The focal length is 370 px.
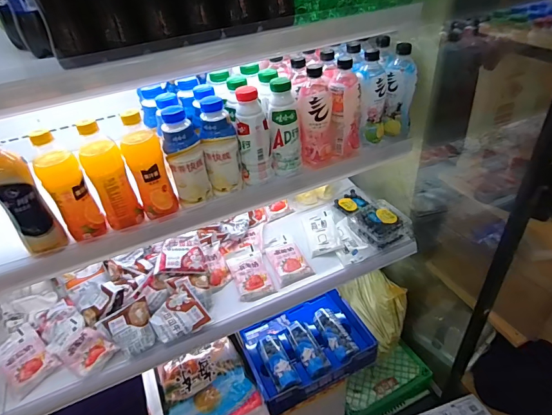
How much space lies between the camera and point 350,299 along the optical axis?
1118 mm

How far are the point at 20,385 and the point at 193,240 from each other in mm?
435

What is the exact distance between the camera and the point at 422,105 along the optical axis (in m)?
0.855

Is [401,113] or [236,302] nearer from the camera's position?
[401,113]

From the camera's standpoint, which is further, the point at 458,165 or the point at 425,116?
the point at 458,165

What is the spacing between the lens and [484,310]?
0.825 m

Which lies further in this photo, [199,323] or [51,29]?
[199,323]

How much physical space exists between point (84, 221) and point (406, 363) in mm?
957

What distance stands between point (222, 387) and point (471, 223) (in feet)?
2.558

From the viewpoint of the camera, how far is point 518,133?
1.163 meters

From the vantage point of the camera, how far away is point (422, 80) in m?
0.828

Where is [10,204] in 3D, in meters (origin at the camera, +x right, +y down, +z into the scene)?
(-0.405, -0.005, 0.568)

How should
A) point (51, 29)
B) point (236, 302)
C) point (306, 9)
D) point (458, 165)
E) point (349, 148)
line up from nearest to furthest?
point (51, 29) < point (306, 9) < point (349, 148) < point (236, 302) < point (458, 165)

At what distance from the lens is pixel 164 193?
658 millimetres

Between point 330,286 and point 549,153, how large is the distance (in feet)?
1.714

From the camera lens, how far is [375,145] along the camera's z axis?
807mm

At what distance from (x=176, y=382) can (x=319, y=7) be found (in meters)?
0.832

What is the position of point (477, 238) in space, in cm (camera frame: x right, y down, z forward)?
(57.9, 8.9, 105.5)

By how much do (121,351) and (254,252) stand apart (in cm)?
36.2

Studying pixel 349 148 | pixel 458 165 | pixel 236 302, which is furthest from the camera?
pixel 458 165

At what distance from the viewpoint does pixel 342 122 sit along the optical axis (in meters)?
0.734

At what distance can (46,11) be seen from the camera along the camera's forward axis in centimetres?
49.5

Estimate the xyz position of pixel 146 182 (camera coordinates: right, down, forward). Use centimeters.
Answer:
(-22.3, -4.3, 63.7)
